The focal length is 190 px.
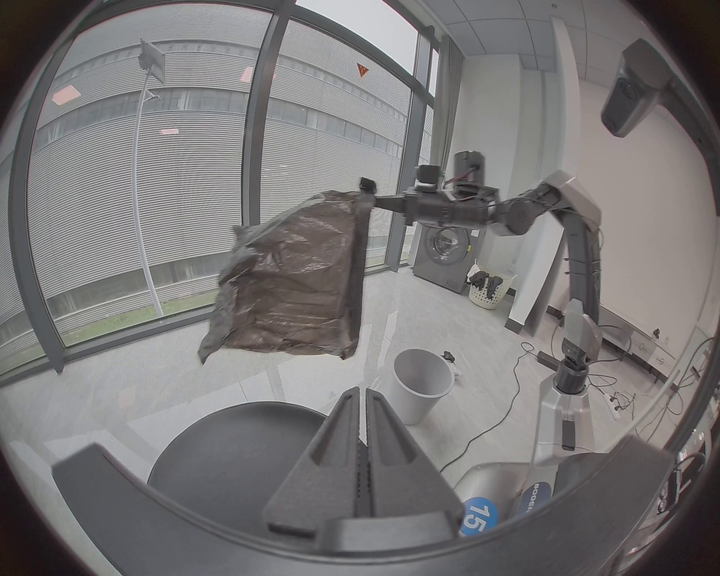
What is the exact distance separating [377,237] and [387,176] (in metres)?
0.631

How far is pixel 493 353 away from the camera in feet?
3.557

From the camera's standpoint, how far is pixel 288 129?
3.056ft

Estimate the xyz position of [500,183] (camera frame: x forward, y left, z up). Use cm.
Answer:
(162.7, -147.6, 111.7)

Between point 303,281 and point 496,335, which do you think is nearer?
point 303,281

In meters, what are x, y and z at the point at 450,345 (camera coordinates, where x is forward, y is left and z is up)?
(1.135, -0.569, -0.353)

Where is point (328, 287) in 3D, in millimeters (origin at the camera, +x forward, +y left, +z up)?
(290, 49, 3)

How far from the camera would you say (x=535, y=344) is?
1.189 m

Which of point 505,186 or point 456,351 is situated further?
point 505,186

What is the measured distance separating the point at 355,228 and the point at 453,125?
8.273 ft

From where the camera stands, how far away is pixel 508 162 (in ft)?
4.863

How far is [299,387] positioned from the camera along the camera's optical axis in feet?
2.503

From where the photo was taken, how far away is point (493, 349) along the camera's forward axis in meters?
1.127

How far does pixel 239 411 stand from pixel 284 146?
1.314 m

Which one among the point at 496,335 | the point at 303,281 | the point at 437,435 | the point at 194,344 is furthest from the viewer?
the point at 496,335

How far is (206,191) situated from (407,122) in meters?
1.891

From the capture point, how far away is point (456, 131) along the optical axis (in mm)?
1708

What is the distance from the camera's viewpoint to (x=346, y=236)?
27.7cm

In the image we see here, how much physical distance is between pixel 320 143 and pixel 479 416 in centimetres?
181.0

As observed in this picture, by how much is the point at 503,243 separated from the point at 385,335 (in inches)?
72.80

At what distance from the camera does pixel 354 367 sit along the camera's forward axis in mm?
912

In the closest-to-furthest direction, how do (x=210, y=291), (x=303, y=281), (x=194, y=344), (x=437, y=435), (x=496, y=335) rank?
1. (x=303, y=281)
2. (x=437, y=435)
3. (x=194, y=344)
4. (x=210, y=291)
5. (x=496, y=335)

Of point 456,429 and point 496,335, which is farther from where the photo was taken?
point 496,335
